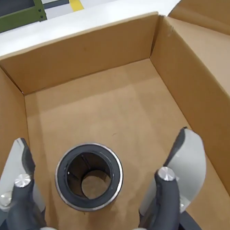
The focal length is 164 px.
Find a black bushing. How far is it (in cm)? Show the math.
Location: (65, 181)
Endpoints: (55, 177), (123, 177)
Size in the image = 123 - 55 = 68 px
True size ≈ 4.9 cm
Depth = focal length * true size / size in the image = 164 * 4.9 / 68 = 11.8 cm
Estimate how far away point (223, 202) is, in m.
0.157
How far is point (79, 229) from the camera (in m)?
0.165
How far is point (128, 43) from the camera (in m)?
0.212
